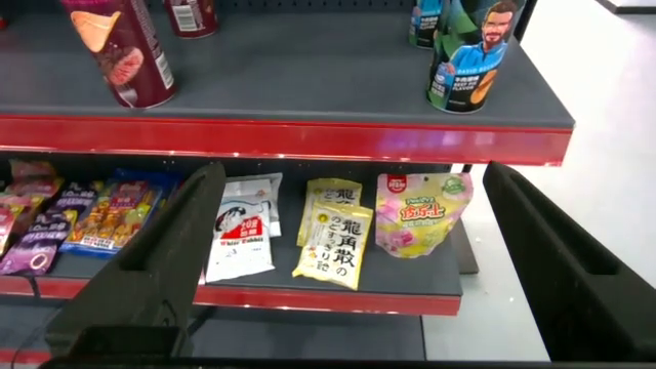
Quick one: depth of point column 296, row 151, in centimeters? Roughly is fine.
37 cm.

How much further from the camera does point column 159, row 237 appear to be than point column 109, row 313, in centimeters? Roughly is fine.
2 cm.

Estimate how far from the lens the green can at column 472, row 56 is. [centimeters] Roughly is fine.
31 cm.

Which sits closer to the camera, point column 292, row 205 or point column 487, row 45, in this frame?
Point column 487, row 45.

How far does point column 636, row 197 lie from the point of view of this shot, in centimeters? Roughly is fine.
157 cm.

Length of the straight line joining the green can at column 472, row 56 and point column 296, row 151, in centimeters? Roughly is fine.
19 cm.

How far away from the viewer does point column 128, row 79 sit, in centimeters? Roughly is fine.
34 cm.

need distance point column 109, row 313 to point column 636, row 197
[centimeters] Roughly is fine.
211 cm.

